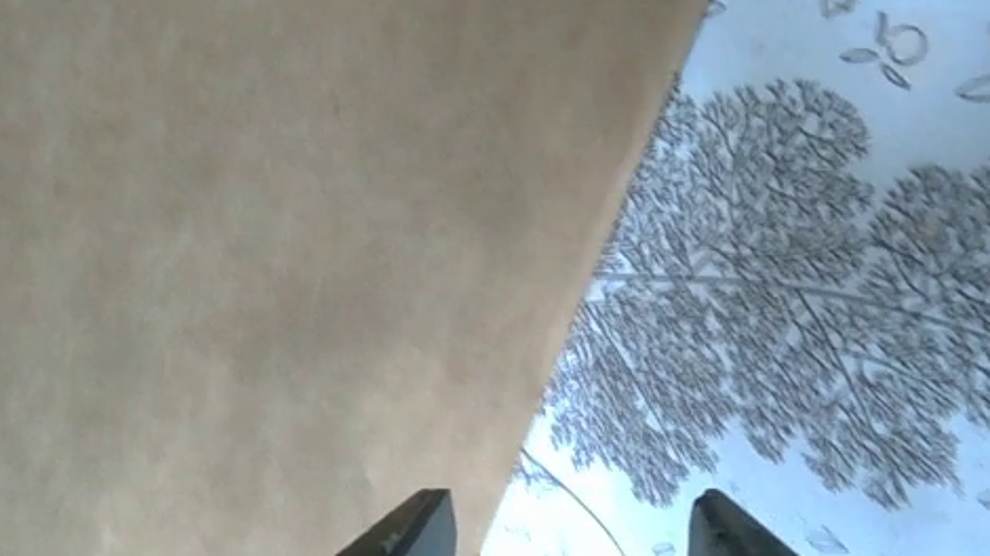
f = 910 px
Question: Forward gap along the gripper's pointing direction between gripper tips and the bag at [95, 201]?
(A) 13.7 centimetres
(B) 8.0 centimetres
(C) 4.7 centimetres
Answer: (C)

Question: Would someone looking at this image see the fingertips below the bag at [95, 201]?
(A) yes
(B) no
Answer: (A)

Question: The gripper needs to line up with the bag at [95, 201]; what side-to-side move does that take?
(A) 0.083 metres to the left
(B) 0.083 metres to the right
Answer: (A)

